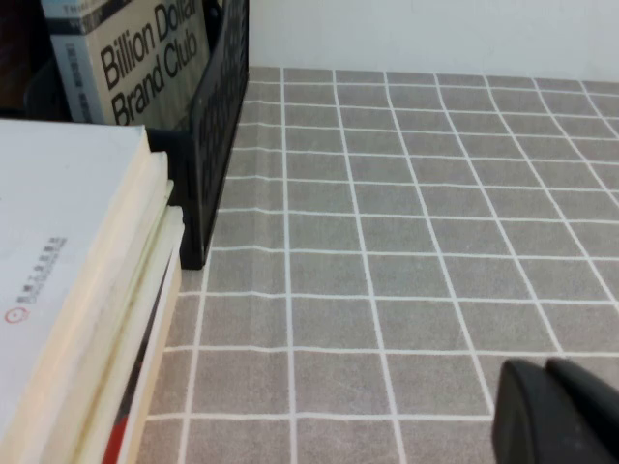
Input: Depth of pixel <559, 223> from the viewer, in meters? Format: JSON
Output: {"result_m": 0.412}
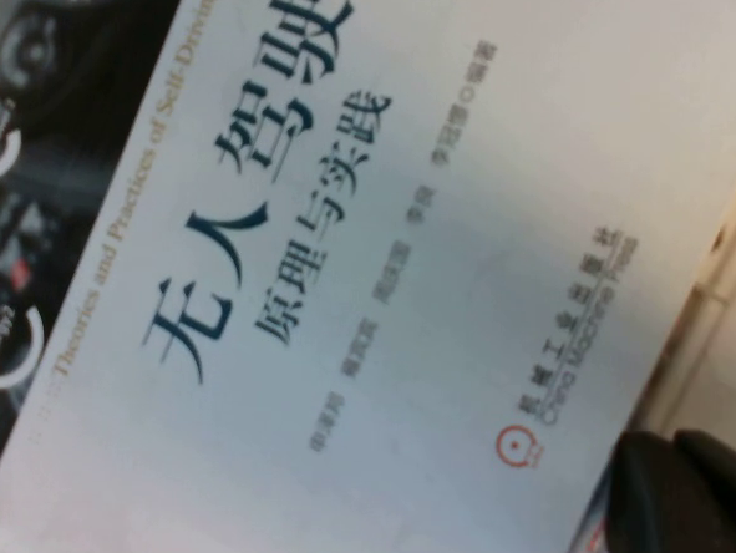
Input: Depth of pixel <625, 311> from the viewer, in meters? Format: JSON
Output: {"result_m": 0.116}
